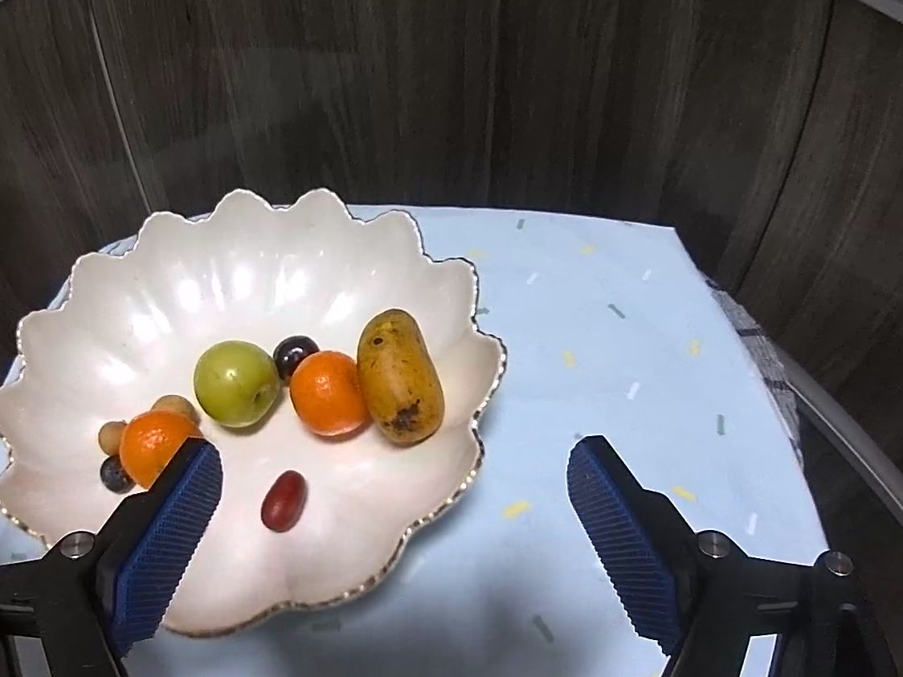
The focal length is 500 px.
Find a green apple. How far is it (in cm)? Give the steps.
Position in the image: (236, 377)
Opposite edges: (217, 344), (256, 422)
Apparent span = √((256 − 217)² + (422 − 344)²) = 87 px
Actual span ≈ 4.7 cm
Depth = focal length × actual span ÷ apparent span = 500 × 4.7 ÷ 87 = 27.0 cm
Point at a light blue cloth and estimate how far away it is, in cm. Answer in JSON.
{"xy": [496, 666], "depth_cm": 17.9}
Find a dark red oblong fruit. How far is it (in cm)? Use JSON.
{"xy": [286, 500], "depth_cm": 22.5}
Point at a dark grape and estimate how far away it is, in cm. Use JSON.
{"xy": [295, 348], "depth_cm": 28.4}
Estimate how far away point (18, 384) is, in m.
0.227
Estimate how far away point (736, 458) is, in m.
0.238
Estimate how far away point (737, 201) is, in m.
0.349
